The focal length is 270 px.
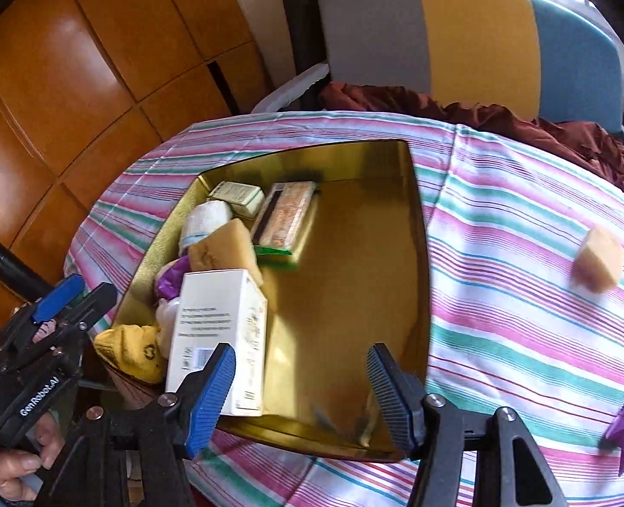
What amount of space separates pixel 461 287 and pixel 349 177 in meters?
0.18

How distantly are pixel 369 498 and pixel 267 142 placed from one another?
492 millimetres

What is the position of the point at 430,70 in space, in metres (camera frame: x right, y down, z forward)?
(0.385, -0.598, 0.637)

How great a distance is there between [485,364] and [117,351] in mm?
297

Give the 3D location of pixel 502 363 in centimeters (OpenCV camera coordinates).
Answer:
(14.1, 7.6, 14.3)

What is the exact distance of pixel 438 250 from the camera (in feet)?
0.71

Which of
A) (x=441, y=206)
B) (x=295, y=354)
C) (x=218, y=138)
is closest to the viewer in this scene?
(x=295, y=354)

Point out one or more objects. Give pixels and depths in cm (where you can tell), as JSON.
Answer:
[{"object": "striped cloth", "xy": [500, 277], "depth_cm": 18.3}, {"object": "tin", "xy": [420, 242]}, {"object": "white box", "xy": [221, 334], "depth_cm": 14.7}, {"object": "flat pack", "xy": [285, 218], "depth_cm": 26.6}]

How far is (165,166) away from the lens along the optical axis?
53.9 cm

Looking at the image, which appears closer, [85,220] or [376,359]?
[376,359]

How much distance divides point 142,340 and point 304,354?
5.60 inches

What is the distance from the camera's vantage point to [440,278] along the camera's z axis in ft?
0.66

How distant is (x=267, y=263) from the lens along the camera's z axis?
258 millimetres

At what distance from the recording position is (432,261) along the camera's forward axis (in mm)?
211

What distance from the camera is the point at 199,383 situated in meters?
0.08

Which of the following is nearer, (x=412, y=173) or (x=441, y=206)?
(x=412, y=173)

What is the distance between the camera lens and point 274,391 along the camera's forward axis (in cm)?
17.9

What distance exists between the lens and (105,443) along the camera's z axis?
0.140ft
